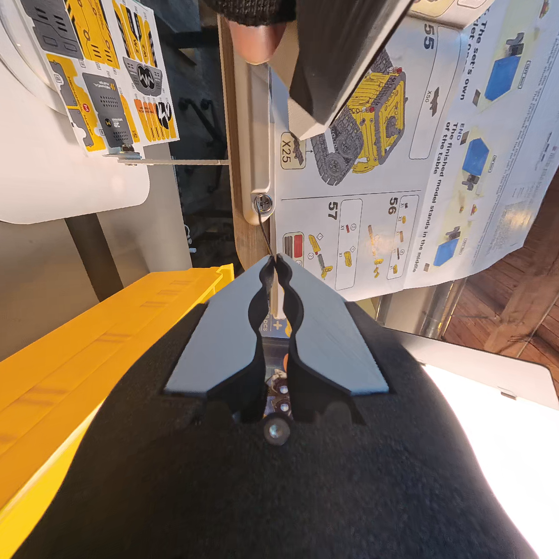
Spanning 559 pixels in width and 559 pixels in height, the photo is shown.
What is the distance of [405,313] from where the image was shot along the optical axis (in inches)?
162.82

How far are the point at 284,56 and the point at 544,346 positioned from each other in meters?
3.834

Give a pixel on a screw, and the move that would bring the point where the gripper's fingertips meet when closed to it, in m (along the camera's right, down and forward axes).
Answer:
(262, 205), offset (-0.010, -0.029, -0.013)

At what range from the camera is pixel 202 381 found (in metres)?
0.066

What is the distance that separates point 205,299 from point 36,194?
6.20 inches

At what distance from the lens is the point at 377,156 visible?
0.159 meters

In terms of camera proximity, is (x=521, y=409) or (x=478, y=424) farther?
(x=478, y=424)

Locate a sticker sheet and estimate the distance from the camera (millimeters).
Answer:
(106, 90), 203 millimeters

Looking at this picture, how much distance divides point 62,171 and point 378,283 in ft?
0.875

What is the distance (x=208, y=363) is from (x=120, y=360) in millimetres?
101

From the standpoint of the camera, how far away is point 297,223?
0.156 meters

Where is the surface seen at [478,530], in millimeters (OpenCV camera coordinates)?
(33, 42, 39)

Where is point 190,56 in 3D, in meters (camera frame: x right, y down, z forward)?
(-0.619, -1.553, 1.632)

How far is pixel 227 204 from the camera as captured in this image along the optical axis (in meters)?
2.474

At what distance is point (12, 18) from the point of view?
140 mm

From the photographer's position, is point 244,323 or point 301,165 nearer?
point 244,323

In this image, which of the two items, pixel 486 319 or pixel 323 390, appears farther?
pixel 486 319

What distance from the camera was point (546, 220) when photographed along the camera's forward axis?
2340mm

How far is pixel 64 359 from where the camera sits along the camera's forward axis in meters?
0.143
